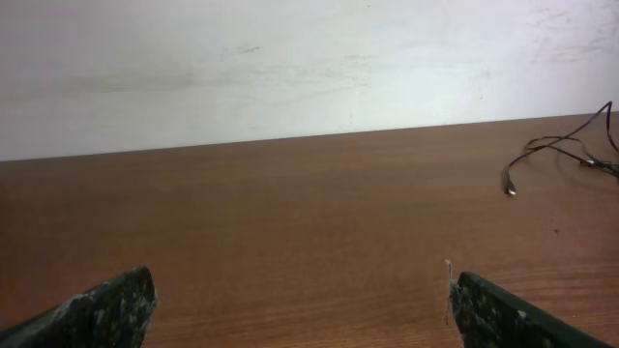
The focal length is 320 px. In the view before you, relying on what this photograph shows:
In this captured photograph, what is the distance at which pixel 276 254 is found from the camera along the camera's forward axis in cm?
34.5

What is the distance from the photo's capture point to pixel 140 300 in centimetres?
8.7

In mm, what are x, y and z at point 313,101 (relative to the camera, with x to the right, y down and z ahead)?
(7, -139, 601)

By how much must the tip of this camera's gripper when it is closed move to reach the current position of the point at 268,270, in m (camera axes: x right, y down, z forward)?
(-0.042, 0.065, 0.231)

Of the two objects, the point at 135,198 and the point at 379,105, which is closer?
the point at 135,198

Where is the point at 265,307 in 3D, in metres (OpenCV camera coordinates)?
(-0.041, 0.122, 0.286)

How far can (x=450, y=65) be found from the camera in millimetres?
591

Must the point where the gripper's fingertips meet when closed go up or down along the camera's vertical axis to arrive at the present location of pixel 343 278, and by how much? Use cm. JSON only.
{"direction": "down", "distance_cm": 7.0}

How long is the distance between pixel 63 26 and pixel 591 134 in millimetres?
937

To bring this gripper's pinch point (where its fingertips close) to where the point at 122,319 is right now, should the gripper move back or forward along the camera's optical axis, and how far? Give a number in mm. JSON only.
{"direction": "back", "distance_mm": 17}

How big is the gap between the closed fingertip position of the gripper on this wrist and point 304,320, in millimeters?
201

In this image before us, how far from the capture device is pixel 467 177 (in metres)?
0.465

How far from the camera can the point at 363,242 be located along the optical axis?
35.7 cm

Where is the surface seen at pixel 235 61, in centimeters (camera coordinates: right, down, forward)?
(-13.2, -20.1, 55.3)

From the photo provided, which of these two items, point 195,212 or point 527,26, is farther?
point 527,26

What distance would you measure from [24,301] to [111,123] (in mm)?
369

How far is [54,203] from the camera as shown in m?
0.460

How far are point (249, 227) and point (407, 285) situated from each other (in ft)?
0.639

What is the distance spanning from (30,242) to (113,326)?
0.432m

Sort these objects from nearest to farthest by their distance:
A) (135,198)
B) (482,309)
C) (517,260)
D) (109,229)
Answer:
(482,309)
(517,260)
(109,229)
(135,198)

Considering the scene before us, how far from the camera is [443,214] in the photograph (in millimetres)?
392

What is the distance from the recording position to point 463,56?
1.921 feet

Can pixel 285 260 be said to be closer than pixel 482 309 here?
No

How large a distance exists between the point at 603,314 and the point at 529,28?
0.518 meters

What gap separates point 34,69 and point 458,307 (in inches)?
27.92

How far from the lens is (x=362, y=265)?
32.6 cm

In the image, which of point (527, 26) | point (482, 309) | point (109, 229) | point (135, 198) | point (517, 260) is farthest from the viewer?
point (527, 26)
